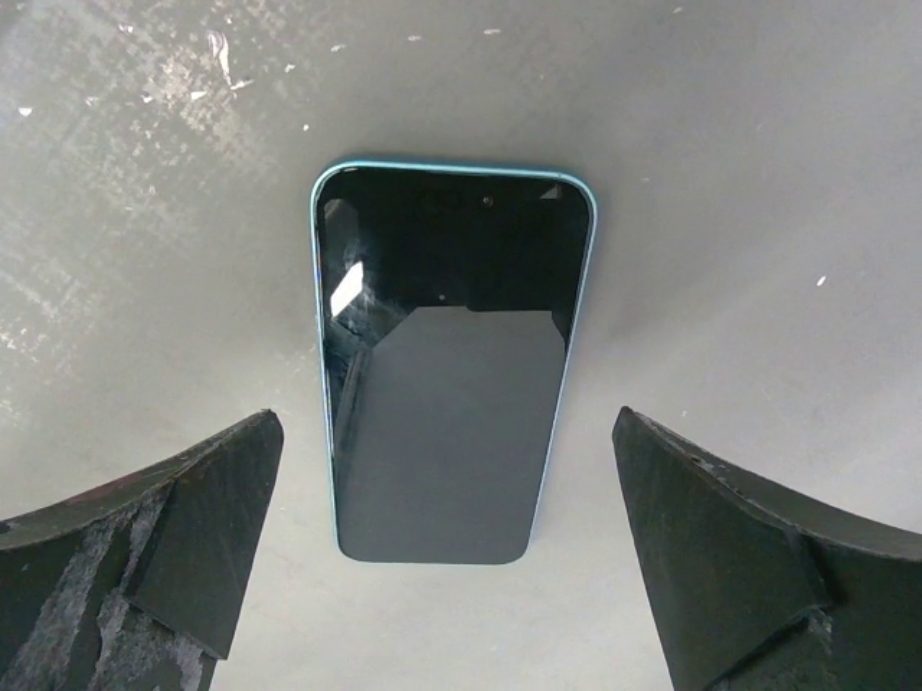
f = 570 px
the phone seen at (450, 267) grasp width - 74 mm
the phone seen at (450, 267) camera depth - 154 mm
